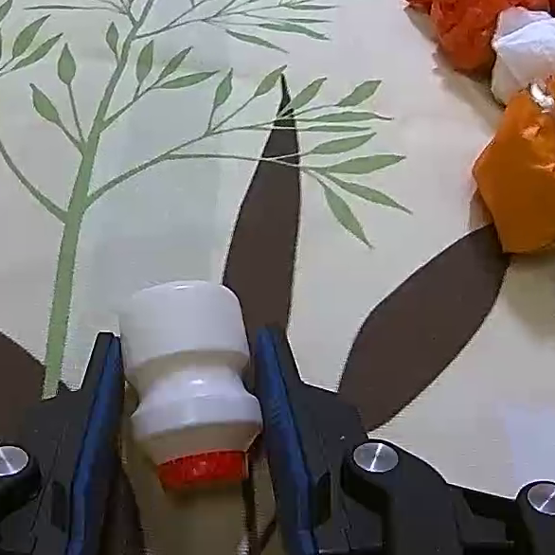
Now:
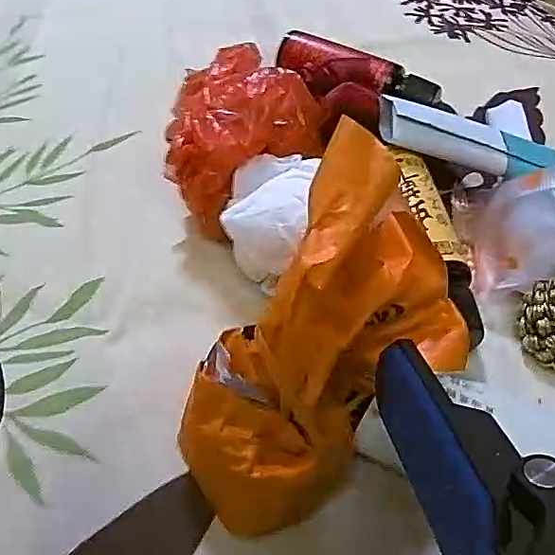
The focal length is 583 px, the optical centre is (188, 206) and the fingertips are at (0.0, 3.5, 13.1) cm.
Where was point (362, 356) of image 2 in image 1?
out of view
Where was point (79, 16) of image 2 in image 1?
out of view
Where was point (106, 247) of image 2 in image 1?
[374, 61]
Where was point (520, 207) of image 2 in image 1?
out of view
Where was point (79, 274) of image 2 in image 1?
[356, 75]
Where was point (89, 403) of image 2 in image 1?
[393, 168]
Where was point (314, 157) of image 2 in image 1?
[554, 15]
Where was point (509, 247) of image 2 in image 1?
out of view
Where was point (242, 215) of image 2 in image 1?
[513, 43]
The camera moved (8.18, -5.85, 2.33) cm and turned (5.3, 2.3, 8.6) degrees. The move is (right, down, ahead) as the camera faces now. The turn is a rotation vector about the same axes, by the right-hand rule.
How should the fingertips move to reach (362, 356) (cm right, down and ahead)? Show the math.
Match in image 1: out of view, so can't triangulate
Depth by eye ≈ 11.9 cm
Right of the camera ≈ 3.8 cm
Down from the camera ≈ 3.2 cm
Offset = (right, down, depth) − fingertips = (3.8, 3.2, 11.9) − (0.0, 3.5, 13.1) = (3.8, -0.3, -1.2) cm
Between the fingers? maybe
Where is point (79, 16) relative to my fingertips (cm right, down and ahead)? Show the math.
Match in image 1: out of view, so can't triangulate
Depth by eye ≈ 32.3 cm
Right of the camera ≈ -6.4 cm
Down from the camera ≈ -11.1 cm
Offset = (right, down, depth) − fingertips = (-6.4, -11.1, 32.3) − (0.0, 3.5, 13.1) = (-6.4, -14.6, 19.2) cm
Between the fingers? no
